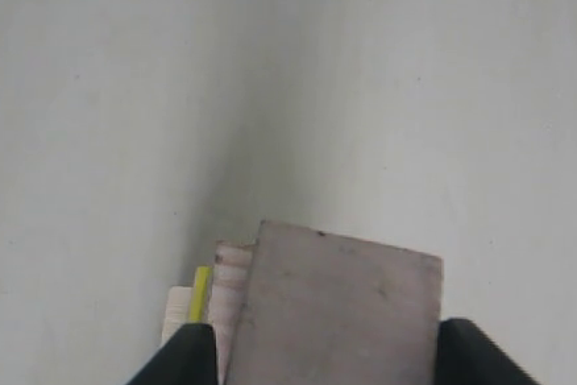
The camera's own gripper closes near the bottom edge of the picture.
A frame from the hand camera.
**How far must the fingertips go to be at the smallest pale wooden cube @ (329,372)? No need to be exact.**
roughly 1 cm

